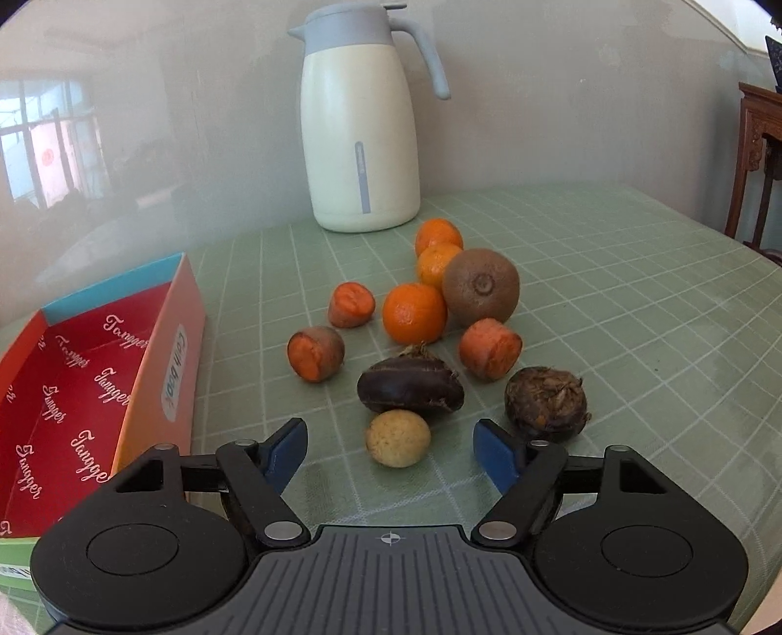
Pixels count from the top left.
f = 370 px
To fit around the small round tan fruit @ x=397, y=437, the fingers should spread 27 mm.
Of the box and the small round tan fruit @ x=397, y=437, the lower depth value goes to the small round tan fruit.
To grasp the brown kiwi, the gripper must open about 45 mm.
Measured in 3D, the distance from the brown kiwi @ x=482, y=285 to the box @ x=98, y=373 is 290 mm.
